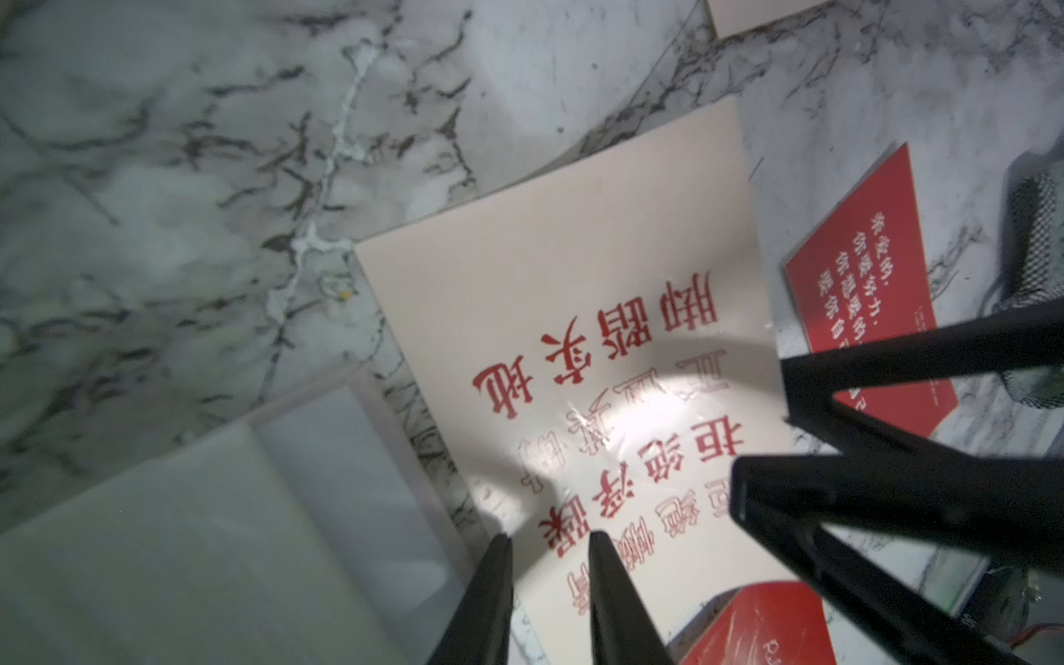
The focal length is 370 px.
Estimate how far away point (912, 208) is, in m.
0.16
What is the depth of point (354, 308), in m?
0.07
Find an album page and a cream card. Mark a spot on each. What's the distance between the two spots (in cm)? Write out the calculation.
Album page: pixel (172, 518), depth ≈ 6.0 cm
Cream card: pixel (575, 288), depth ≈ 9.1 cm
Offset in the image plane ≈ 7.8 cm
Depth offset = 9.1 − 6.0 = 3.1 cm
Straight-line distance = √(offset in the image plane² + depth offset²) = √(7.8² + 3.1²) = 8.4 cm
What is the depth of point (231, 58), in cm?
6.2
